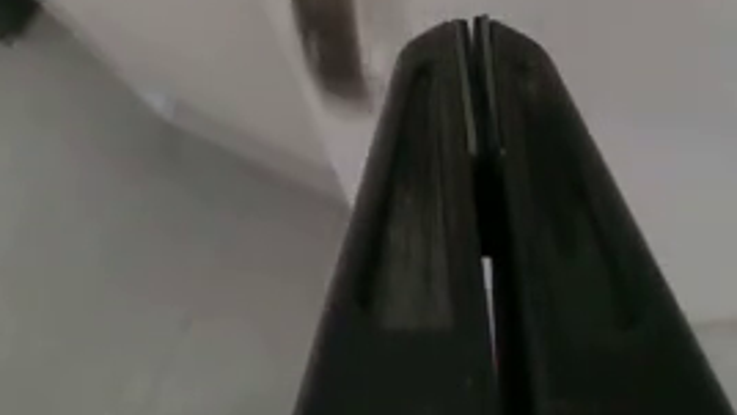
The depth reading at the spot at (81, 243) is 90.3 centimetres.
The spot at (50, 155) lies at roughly 92.4 centimetres from the camera.
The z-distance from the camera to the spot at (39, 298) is 89.7 centimetres.
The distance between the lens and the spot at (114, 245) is 89.8 centimetres.
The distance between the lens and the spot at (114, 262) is 89.7 centimetres.
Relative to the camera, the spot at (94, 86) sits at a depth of 93.3 centimetres.
